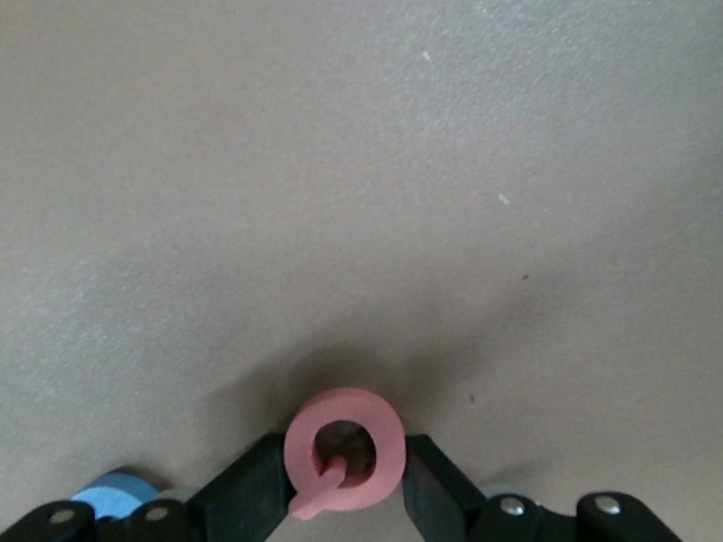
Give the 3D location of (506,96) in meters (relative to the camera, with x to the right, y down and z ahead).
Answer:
(0.038, -0.045, 0.137)

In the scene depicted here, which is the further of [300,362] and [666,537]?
[300,362]

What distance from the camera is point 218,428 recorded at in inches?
6.07

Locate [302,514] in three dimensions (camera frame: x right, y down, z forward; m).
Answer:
(-0.015, 0.063, 0.140)

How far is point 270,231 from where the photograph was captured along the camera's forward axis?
146 mm

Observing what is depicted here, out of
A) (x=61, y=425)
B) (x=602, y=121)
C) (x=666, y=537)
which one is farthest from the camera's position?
(x=61, y=425)

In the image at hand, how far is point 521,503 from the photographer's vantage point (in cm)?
11.1

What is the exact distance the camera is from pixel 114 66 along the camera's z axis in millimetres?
142

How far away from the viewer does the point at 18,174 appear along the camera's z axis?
5.82 inches

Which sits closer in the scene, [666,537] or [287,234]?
[666,537]

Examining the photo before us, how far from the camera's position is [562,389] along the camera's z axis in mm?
146

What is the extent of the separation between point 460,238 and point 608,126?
0.158 ft

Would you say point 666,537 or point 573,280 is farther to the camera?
point 573,280

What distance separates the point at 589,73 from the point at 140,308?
136 millimetres

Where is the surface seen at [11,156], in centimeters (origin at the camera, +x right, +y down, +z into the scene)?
(-9.4, -3.1, 14.7)

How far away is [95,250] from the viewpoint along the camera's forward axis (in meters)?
0.149

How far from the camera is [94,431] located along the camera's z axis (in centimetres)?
15.6

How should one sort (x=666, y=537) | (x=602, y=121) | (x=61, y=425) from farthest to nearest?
1. (x=61, y=425)
2. (x=602, y=121)
3. (x=666, y=537)

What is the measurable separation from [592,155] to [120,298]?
133 millimetres

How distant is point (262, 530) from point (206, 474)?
1.31 inches

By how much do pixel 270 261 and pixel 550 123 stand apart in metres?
0.082

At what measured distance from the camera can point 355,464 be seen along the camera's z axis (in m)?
0.149

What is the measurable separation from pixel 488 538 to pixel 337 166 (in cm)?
9.3
